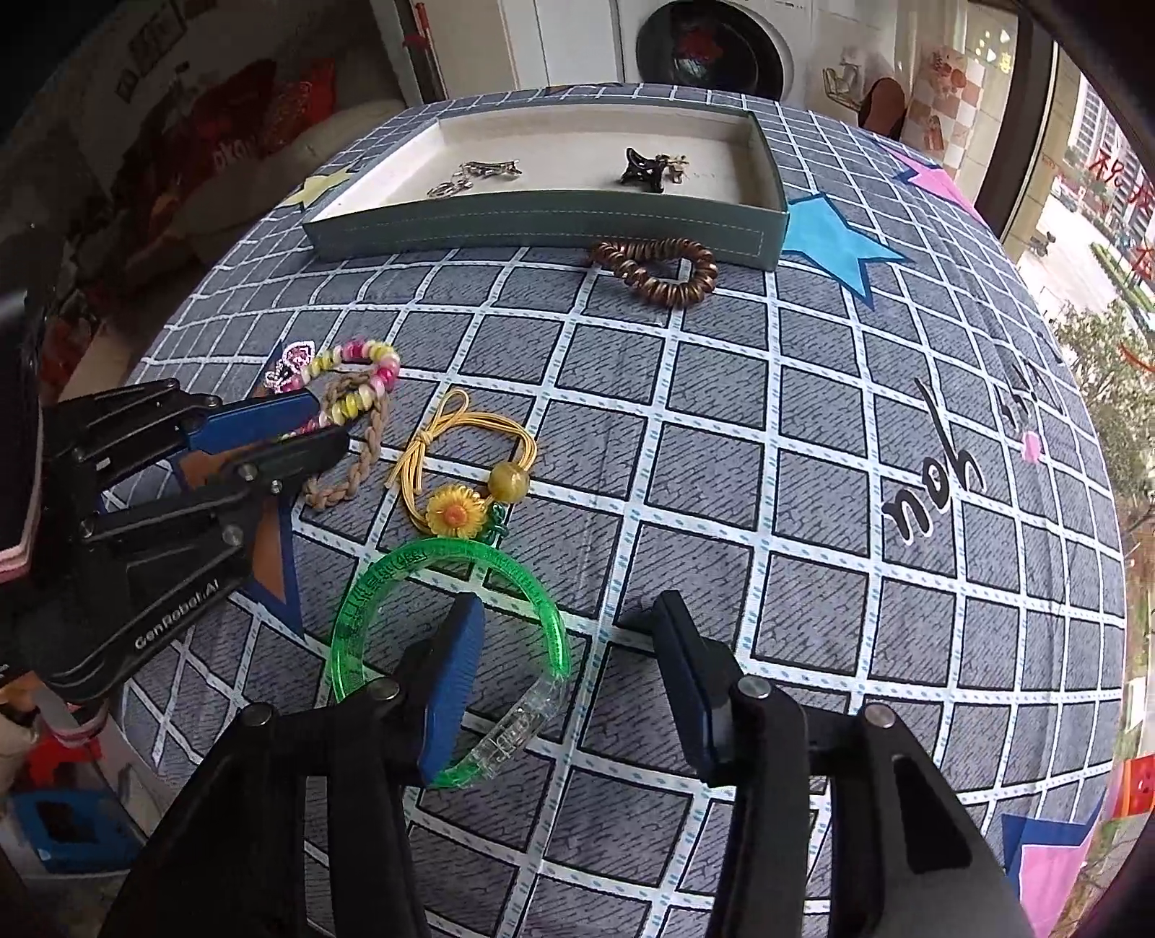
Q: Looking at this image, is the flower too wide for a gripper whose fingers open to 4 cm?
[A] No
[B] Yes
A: [A]
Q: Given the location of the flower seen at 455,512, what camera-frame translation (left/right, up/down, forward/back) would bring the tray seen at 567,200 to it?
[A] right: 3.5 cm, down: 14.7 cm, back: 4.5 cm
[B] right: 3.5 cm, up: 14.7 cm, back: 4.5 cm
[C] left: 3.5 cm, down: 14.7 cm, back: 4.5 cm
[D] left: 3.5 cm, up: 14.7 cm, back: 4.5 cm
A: [C]
